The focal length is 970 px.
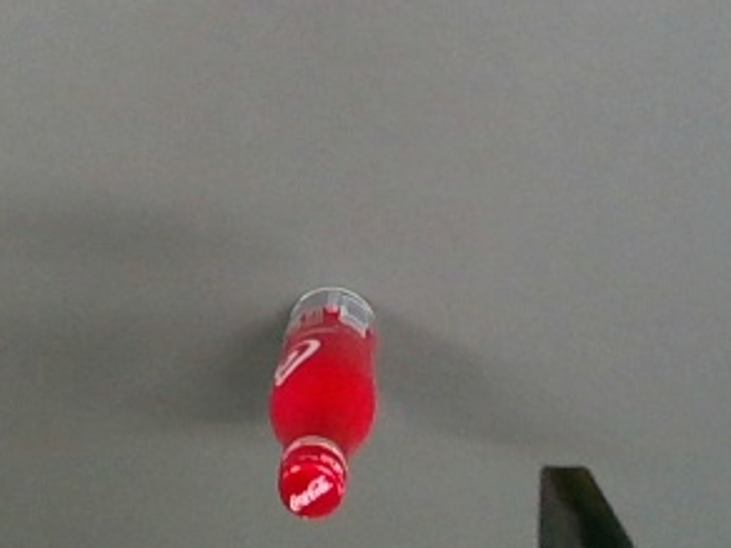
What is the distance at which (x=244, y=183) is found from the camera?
1.824 feet

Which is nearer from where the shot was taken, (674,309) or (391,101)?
(391,101)

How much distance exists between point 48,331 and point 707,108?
0.406 metres

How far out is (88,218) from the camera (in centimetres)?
56.1

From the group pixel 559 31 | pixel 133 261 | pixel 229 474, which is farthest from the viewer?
pixel 229 474

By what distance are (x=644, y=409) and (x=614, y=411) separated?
0.018m

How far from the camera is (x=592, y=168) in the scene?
55.6 centimetres

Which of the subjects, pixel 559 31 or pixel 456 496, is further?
pixel 456 496

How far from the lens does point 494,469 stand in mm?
609

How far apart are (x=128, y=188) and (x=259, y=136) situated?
83 millimetres

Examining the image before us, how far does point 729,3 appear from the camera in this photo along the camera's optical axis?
1.739ft

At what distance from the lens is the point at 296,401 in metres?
0.440

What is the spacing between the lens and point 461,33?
533 mm

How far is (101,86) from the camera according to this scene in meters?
0.538

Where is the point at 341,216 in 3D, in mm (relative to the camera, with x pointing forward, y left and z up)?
(562, 14, 34)

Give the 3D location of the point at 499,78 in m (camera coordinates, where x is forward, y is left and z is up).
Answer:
(0.540, -0.075, 0.111)

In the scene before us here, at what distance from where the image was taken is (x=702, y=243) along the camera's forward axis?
0.570 m

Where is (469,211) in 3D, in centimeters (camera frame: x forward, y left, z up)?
(56.2, -5.9, 3.7)

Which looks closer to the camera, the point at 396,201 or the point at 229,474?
the point at 396,201

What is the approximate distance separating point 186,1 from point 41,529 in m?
0.343

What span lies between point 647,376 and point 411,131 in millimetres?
203

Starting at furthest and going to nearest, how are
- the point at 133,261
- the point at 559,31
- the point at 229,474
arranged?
the point at 229,474, the point at 133,261, the point at 559,31

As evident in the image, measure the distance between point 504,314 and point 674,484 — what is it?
150 mm
